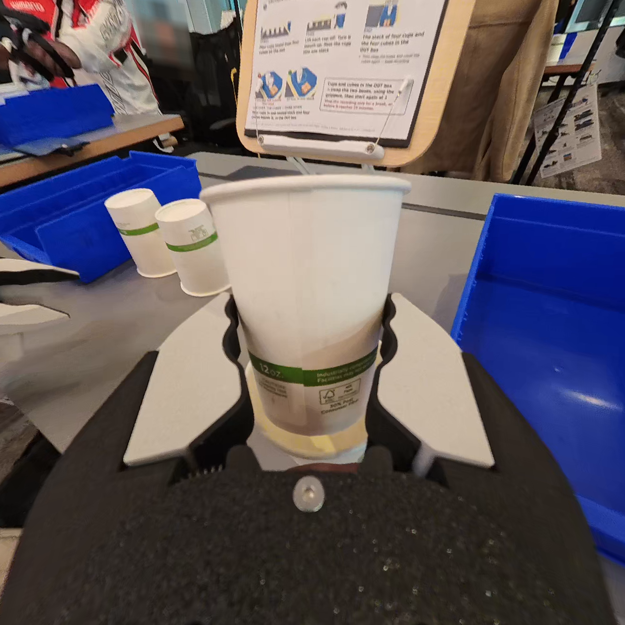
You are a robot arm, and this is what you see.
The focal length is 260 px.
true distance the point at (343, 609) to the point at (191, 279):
14.9 inches
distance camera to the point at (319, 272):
3.6 inches
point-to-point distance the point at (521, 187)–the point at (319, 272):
26.0 inches
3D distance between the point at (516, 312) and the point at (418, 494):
13.5 inches
